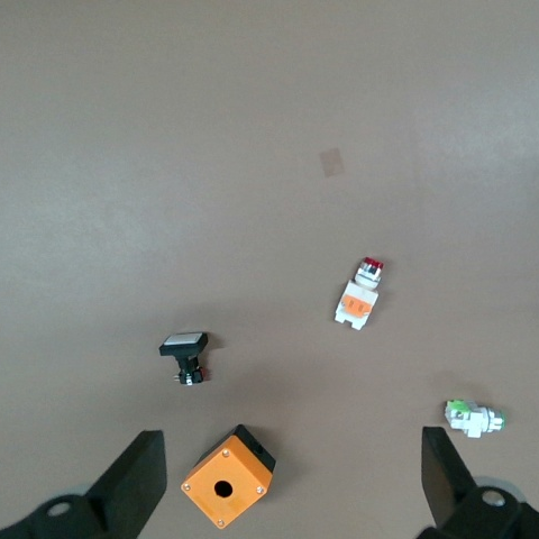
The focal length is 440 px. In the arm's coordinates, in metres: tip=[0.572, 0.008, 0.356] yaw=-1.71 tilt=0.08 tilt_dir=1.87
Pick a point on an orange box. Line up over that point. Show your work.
Orange box: pixel (227, 476)
Spot straight below the gripper: (337, 288)
Offset right in the image ~ -0.126 m
Offset up in the image ~ -0.205 m
Image right, in the arm's axes = (cos(yaw), sin(yaw)) = (cos(-1.71), sin(-1.71)) = (-0.139, -0.990)
Image up, in the arm's axes = (-sin(yaw), cos(yaw)) = (0.990, -0.139)
Move = offset right * image right + offset up * image up = -0.126 * (-0.139, -0.990) + (-0.205) * (0.990, -0.139) = (-0.185, 0.153) m
New position = tip + move = (0.572, 0.008) + (-0.185, 0.153) = (0.387, 0.161) m
Length of the move = sqrt((-0.185)**2 + 0.153**2) = 0.240 m
Lined up to begin with (within 0.02 m)? 0.240 >= 0.02, so no
